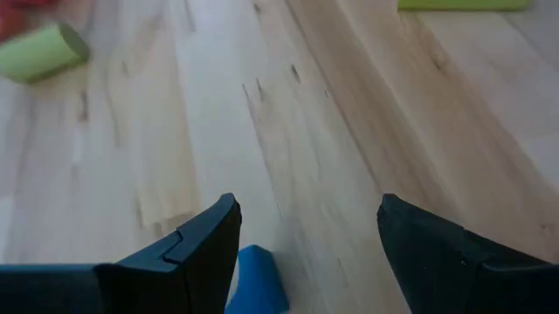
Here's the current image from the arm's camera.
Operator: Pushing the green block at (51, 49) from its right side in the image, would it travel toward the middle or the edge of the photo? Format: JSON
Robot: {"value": "the edge"}
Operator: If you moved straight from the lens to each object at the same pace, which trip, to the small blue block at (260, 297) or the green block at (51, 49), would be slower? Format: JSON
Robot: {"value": "the green block"}
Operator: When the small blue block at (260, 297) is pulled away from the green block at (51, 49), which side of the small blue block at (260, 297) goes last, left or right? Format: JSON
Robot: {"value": "left"}
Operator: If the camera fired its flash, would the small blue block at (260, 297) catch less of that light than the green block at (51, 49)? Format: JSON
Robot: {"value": "no"}
